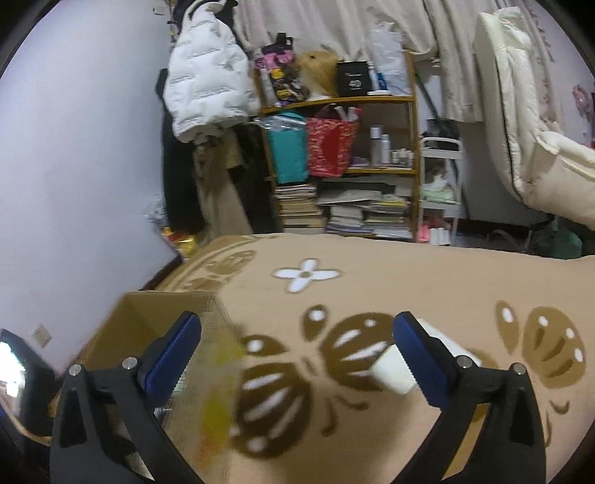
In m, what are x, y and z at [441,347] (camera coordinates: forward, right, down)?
(0.067, 0.054, 0.038)

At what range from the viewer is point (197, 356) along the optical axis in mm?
147

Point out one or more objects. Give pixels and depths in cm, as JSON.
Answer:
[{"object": "white puffer jacket", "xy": [208, 93], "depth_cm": 63.1}, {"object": "wooden shelf", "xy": [378, 171], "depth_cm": 90.6}, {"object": "patterned tan carpet", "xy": [372, 283], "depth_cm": 33.9}]

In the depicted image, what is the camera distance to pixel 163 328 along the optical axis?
252mm

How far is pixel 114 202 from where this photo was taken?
81.2 centimetres

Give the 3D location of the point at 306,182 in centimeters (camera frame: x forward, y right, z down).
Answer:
(102.6, 4.4, -29.3)

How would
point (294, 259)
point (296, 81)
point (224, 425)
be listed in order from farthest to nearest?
1. point (296, 81)
2. point (294, 259)
3. point (224, 425)

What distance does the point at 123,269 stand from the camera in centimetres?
89.7

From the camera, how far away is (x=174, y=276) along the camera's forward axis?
47.1cm

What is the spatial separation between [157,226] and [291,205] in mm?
679

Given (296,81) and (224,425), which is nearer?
(224,425)

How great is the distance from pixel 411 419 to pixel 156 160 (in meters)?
1.339

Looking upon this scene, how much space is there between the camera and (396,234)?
40.55 inches

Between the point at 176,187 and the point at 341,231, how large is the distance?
2.645ft

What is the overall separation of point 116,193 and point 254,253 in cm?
87.8

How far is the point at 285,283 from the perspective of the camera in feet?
1.211

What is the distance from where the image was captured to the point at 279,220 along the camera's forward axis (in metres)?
1.161

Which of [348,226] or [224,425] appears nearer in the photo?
[224,425]
